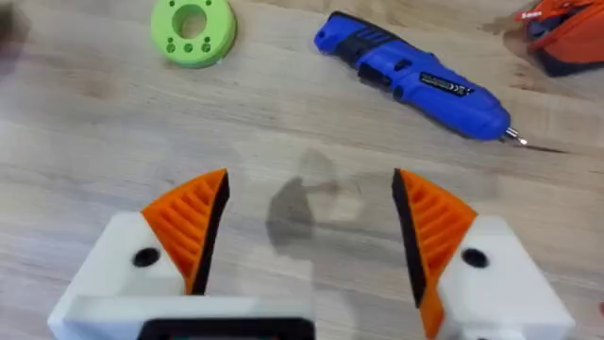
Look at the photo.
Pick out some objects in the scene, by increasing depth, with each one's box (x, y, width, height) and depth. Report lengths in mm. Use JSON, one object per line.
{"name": "orange tool", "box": [514, 0, 90, 76], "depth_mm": 303}
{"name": "blue electric screwdriver", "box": [314, 11, 213, 134], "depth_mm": 320}
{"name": "green plastic ring", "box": [151, 0, 85, 68], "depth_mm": 358}

